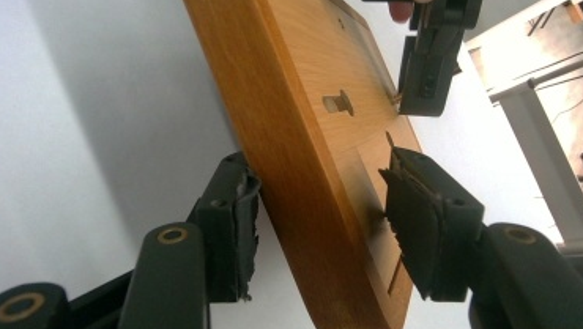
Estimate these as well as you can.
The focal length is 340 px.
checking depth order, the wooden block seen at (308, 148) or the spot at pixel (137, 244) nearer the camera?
the wooden block seen at (308, 148)
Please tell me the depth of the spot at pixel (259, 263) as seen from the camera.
15.7 centimeters
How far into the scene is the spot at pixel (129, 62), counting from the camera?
14.5 centimeters
